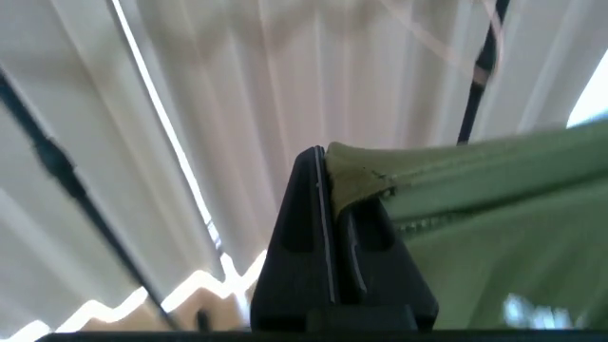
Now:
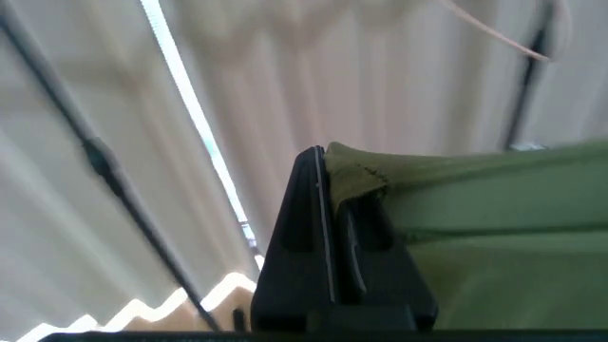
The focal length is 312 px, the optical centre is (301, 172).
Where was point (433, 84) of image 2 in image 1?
[394, 90]
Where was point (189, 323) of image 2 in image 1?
[149, 323]
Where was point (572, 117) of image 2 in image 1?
[516, 125]
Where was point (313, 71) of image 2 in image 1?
[280, 74]
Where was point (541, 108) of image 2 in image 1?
[490, 117]
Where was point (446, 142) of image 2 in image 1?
[405, 146]
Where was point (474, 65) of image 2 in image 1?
[432, 74]
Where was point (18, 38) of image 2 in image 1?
out of view
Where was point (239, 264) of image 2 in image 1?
[204, 264]
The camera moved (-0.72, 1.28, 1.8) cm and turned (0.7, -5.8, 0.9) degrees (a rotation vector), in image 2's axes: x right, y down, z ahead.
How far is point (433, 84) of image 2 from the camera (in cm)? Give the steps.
Same point in image 1: (394, 90)
Lens distortion: small
Corrected for the turn = (394, 90) rotated by (-0.7, 5.8, -0.9) degrees = (428, 89)
Parallax in x = 428 - 433 = -5 px, too small to triangulate
Depth ~ 83.4 cm
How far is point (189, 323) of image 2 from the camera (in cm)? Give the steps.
Same point in image 1: (149, 323)
Lens distortion: small
Corrected for the turn = (149, 323) rotated by (-0.7, 5.8, -0.9) degrees = (188, 323)
Parallax in x = 188 - 189 = -1 px, too small to triangulate
Depth ~ 111.3 cm
